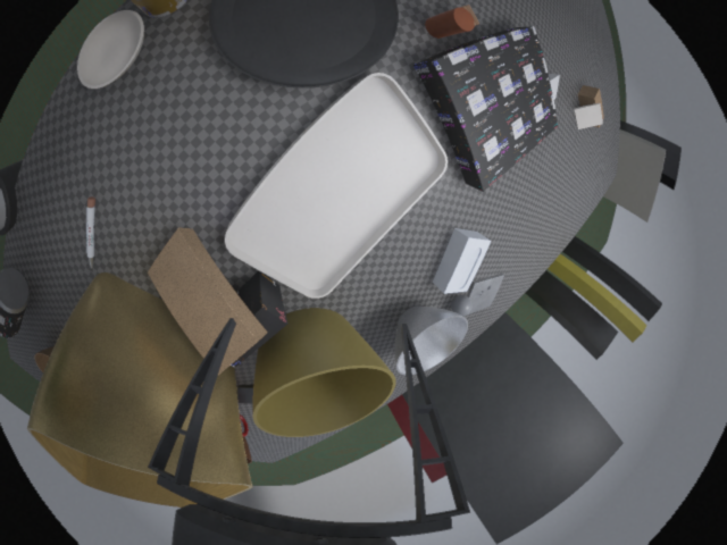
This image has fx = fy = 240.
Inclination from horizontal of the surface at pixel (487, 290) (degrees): 0
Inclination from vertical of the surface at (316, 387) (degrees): 11
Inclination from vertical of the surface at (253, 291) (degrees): 0
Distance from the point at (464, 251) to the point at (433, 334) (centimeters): 19.2
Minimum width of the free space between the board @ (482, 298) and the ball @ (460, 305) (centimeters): 1.7
